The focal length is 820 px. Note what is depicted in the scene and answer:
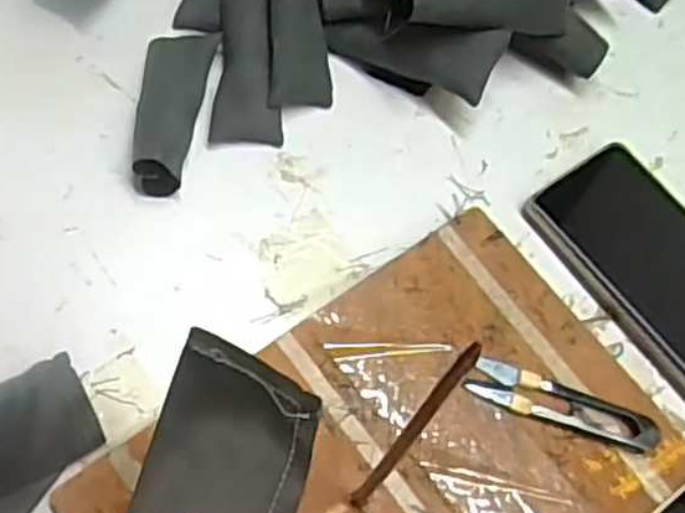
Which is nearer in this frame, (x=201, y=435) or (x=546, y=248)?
(x=201, y=435)

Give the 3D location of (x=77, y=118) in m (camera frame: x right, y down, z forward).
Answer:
(-0.155, -0.081, 0.471)

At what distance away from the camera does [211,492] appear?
0.816 feet

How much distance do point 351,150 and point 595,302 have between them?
0.16 m

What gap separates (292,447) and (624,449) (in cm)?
21.6

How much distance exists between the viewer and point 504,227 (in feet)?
1.56

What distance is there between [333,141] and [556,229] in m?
0.14

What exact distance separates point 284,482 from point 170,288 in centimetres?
19.6

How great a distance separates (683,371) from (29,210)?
1.185 ft

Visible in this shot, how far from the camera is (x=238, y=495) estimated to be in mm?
254

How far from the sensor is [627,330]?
45.4 centimetres

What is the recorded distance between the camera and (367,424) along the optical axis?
0.41m

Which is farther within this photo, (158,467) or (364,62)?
(364,62)

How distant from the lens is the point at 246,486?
25.7 centimetres

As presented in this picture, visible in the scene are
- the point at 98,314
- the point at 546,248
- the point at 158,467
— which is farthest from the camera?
the point at 546,248

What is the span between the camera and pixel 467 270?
44.9 cm

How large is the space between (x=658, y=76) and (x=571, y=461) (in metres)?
0.26

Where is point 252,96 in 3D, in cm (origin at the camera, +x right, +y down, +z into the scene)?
(-5.2, -9.2, 47.3)

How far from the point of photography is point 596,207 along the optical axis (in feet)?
1.59

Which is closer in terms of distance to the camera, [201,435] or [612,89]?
[201,435]

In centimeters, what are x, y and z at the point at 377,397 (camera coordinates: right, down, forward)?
(1.8, 7.1, 41.5)

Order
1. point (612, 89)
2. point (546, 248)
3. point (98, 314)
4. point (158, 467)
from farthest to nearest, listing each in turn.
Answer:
point (612, 89) > point (546, 248) > point (98, 314) > point (158, 467)

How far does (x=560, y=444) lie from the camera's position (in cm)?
41.7
